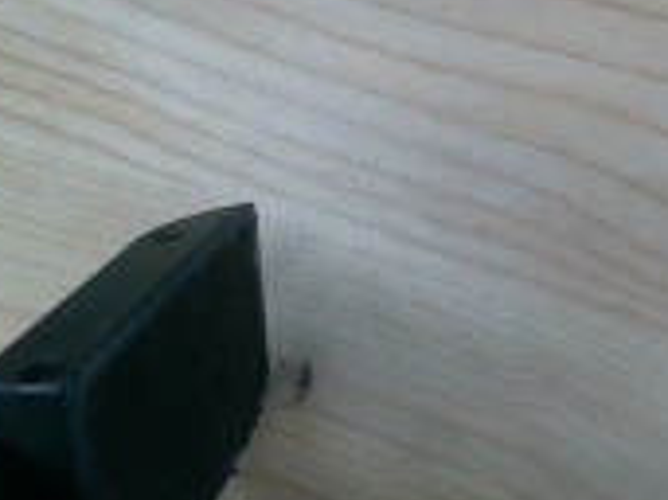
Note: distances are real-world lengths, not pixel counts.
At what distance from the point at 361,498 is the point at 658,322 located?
0.136 ft

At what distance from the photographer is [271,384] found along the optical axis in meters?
0.109

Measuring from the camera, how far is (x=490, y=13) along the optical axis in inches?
4.97

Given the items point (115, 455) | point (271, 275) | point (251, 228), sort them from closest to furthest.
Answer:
1. point (115, 455)
2. point (251, 228)
3. point (271, 275)

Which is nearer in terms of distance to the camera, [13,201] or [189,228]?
[189,228]

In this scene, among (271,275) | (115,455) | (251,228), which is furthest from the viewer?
(271,275)

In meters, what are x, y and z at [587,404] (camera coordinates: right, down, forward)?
(0.030, 0.019, 0.099)

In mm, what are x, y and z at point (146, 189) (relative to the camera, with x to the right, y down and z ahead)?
(-25, -8, 124)

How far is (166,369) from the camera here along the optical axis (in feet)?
0.246

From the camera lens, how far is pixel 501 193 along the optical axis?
113mm

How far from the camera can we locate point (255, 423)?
10.3 cm

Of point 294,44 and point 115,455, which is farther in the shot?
point 294,44

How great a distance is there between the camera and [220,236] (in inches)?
3.34

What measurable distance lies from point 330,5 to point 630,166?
0.174 feet

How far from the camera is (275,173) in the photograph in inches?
4.77

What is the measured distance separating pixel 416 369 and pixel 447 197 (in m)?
0.024

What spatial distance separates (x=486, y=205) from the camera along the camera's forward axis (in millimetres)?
113

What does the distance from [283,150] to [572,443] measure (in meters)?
0.056

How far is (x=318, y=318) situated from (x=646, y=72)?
58 mm

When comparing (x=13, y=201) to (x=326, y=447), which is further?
(x=13, y=201)

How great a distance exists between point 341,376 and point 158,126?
47 millimetres

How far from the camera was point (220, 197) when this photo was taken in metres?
0.121

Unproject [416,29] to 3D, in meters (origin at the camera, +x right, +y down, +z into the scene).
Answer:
(0.012, -0.033, 0.128)
